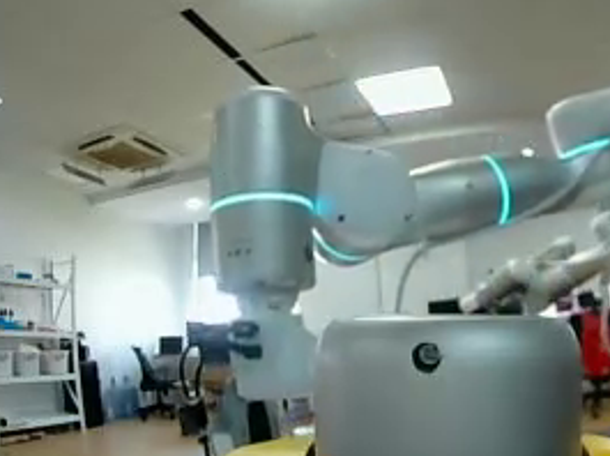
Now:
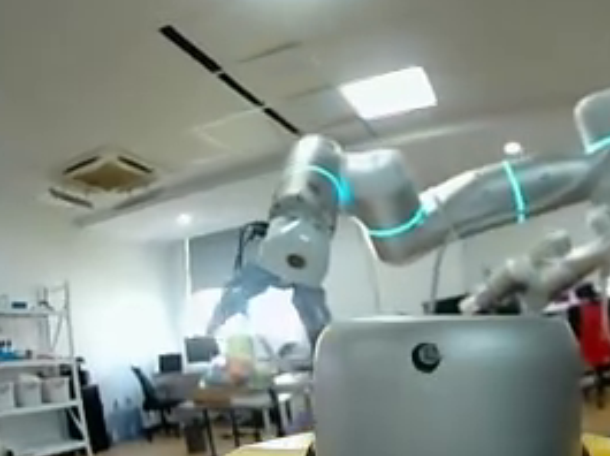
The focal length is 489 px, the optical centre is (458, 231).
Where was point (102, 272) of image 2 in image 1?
[110, 250]
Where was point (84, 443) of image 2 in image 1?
[78, 417]
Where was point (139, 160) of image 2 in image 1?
[153, 141]
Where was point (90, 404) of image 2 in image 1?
[88, 379]
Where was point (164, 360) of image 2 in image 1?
[165, 342]
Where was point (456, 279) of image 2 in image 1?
[460, 280]
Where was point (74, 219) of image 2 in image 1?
[85, 196]
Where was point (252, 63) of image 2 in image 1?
[270, 52]
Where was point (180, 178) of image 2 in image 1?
[192, 162]
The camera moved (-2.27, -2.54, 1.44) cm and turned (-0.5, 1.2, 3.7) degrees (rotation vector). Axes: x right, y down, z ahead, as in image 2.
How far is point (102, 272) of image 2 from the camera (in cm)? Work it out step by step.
In image 1: (110, 250)
Lens distortion: too large to triangulate
Estimated depth ≈ 449.6 cm
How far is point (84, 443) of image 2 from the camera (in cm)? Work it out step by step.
In image 1: (78, 417)
Lens distortion: too large to triangulate
Estimated depth ≈ 341.1 cm
